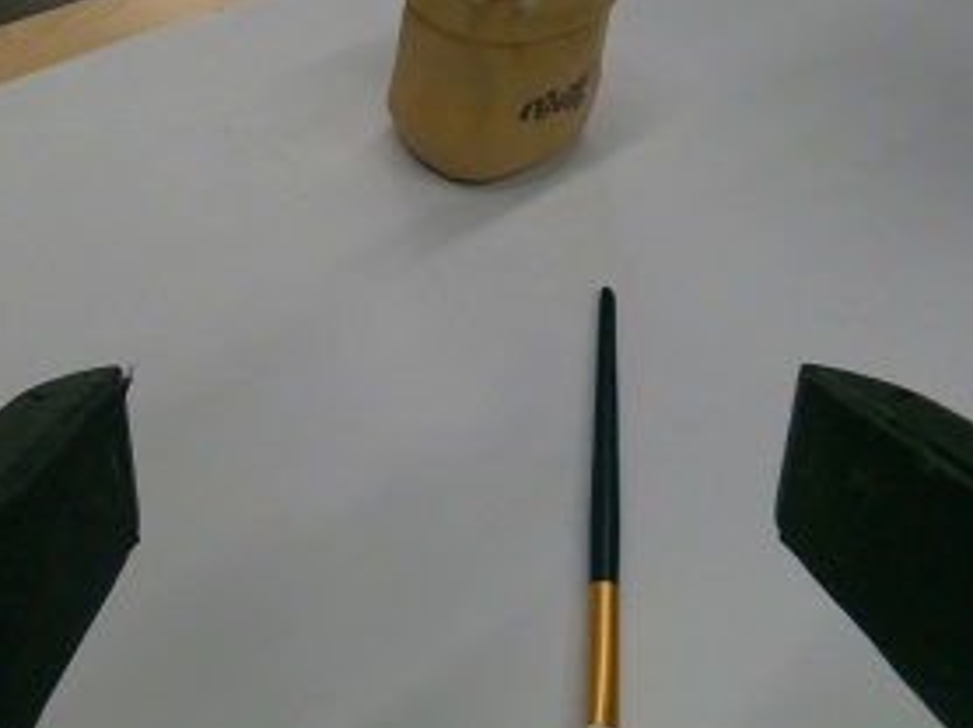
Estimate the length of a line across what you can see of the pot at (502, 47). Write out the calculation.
Physical size ~ 7.7 cm
Opposite edges: (399, 41), (601, 68)
Size in pixels = sqrt((601 - 399)**2 + (68 - 41)**2) = 204 px
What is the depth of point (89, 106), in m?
0.344
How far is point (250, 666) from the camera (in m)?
0.192
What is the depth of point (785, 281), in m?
0.271
